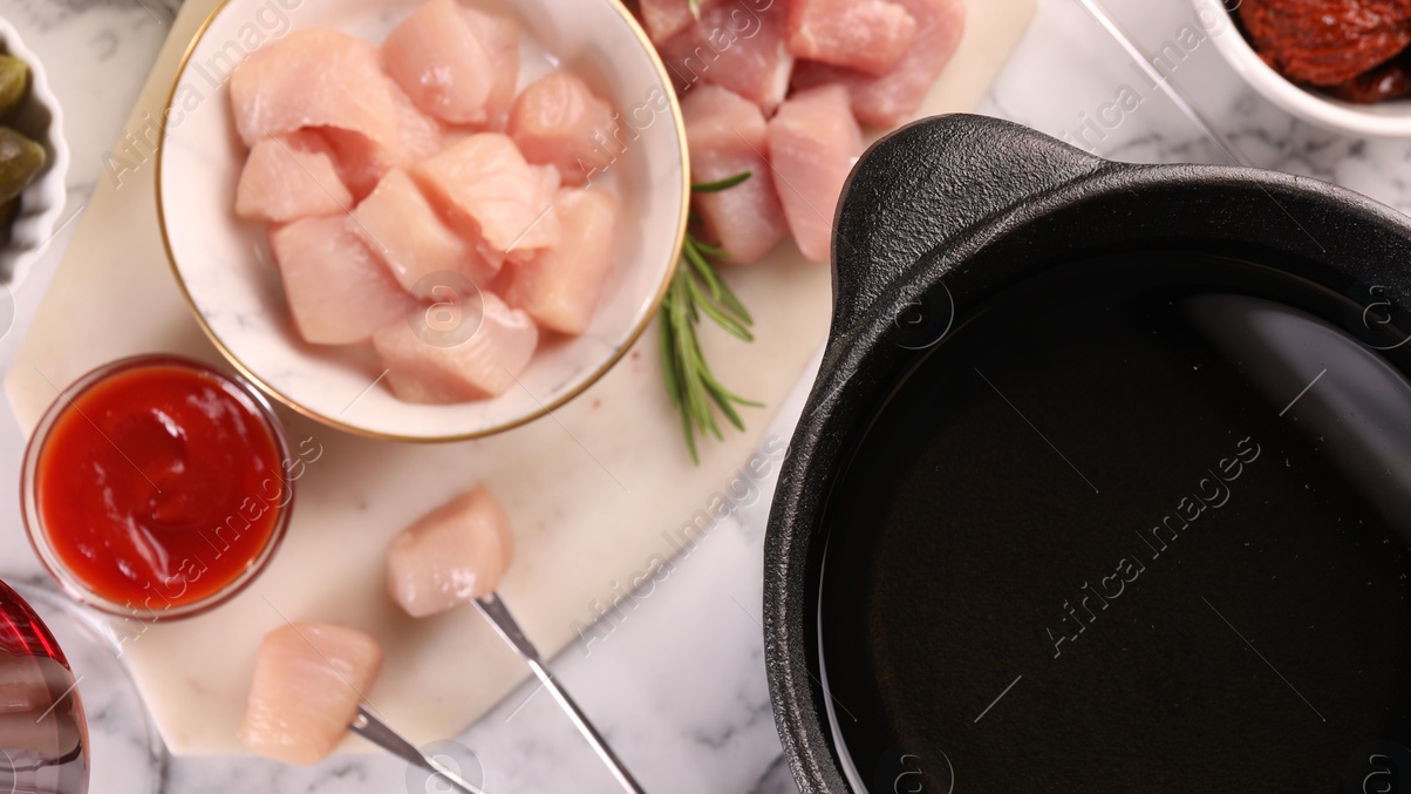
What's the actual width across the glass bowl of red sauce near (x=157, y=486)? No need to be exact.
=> 66 millimetres
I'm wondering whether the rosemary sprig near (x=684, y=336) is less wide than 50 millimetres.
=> yes
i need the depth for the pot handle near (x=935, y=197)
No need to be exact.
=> 352 millimetres
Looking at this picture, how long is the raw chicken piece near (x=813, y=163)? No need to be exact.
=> 41 millimetres
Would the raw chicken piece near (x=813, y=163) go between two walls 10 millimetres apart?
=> no
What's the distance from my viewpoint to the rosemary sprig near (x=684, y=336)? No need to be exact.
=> 445 millimetres
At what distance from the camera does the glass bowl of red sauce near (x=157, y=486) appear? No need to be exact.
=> 441 millimetres
